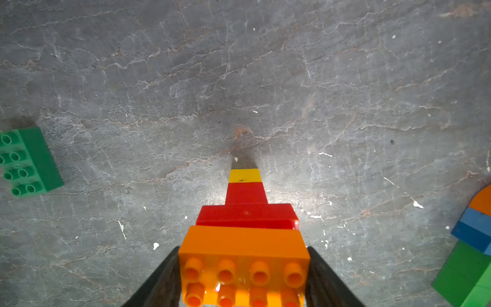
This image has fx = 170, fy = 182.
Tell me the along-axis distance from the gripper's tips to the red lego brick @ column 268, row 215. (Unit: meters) I'd say 0.020 m.
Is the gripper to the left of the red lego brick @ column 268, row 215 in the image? Yes
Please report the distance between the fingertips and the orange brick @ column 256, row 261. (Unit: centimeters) Estimated at 1.6 cm.
